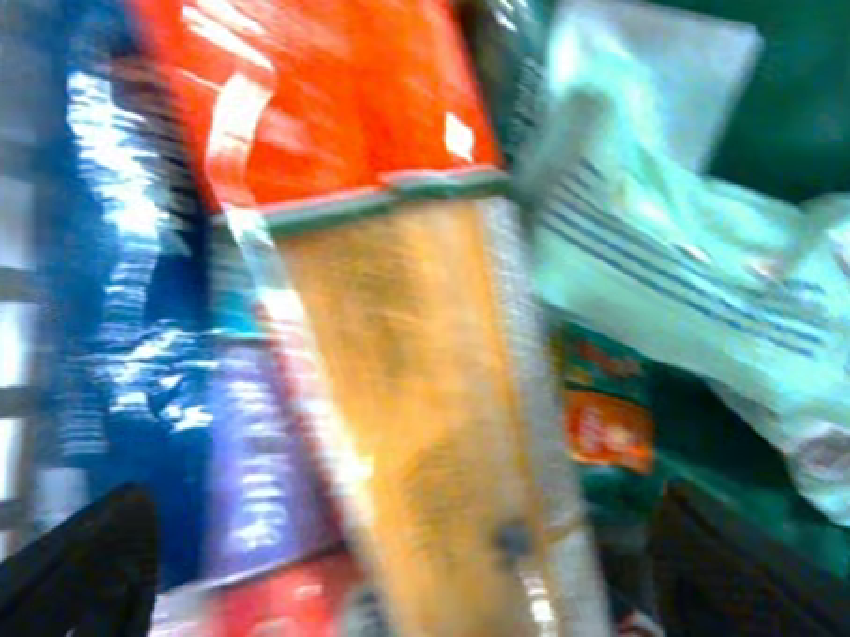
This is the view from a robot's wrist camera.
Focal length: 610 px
### Euclidean distance, fingertips → the pale green packet at (650, 261)?
79 mm.

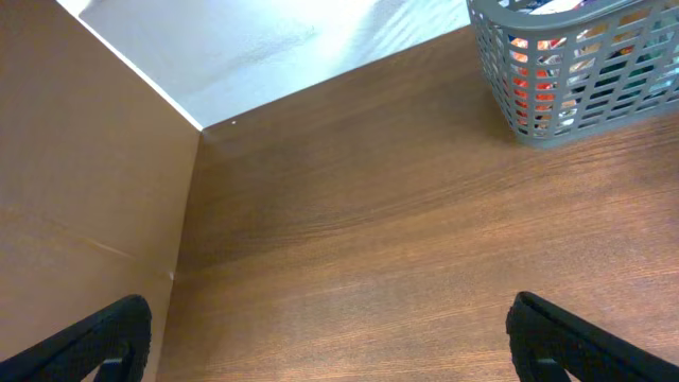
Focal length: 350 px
### Euclidean distance, fingertips → the container at (580, 64)?
447 mm.

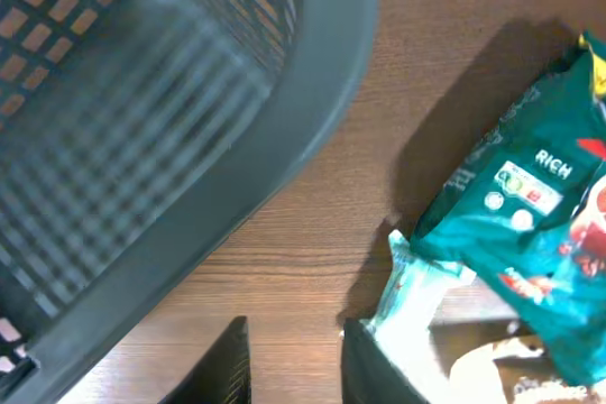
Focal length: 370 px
### Euclidean distance, fingertips → the packet at (541, 218)?
261 mm.

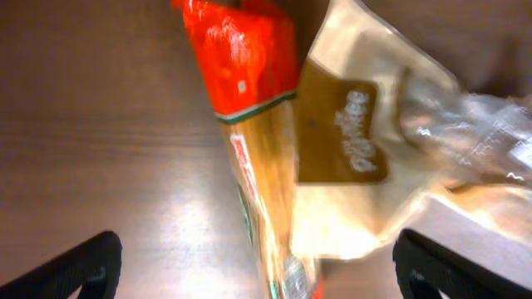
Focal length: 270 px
### Euclidean distance, fingertips → the packet at (241, 38)?
103 mm.

